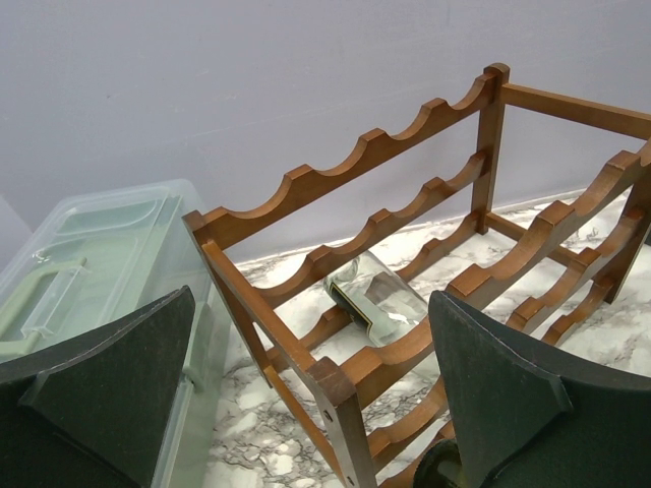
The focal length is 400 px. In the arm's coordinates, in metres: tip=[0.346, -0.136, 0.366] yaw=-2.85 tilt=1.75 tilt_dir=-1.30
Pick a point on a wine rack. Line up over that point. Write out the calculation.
Wine rack: at (344, 388)
Going straight down, the gripper lands at: (339, 417)
Error right in the picture ≈ 0.003 m
Error up in the picture ≈ 0.011 m
Picture right, in the arm's axes = (cos(yaw), sin(yaw)) = (cos(-2.85), sin(-2.85)) = (-0.958, -0.287)
Picture up, in the arm's axes = (-sin(yaw), cos(yaw)) = (0.287, -0.958)
Move = error right × picture right + error up × picture up = 0.003 × (-0.958, -0.287) + 0.011 × (0.287, -0.958) = (0.000, -0.011) m
New position = tip + move = (0.346, -0.136) + (0.000, -0.011) = (0.346, -0.147) m
Distance to move = √(0.000² + (-0.011)²) = 0.011 m
Lined up to begin with (within 0.02 m)? 0.011 < 0.02, so yes
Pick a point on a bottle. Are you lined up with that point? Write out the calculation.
Bottle: at (378, 300)
Going straight down, the gripper lands at: (339, 417)
Error right in the picture ≈ 0.032 m
Error up in the picture ≈ 0.241 m
Picture right, in the arm's axes = (cos(yaw), sin(yaw)) = (cos(-2.85), sin(-2.85)) = (-0.958, -0.287)
Picture up, in the arm's axes = (-sin(yaw), cos(yaw)) = (0.287, -0.958)
Move = error right × picture right + error up × picture up = 0.032 × (-0.958, -0.287) + 0.241 × (0.287, -0.958) = (0.039, -0.240) m
New position = tip + move = (0.346, -0.136) + (0.039, -0.240) = (0.385, -0.376) m
Distance to move = √(0.039² + (-0.240)²) = 0.243 m
Lined up (within 0.02 m)? 0.243 ≥ 0.02, so no
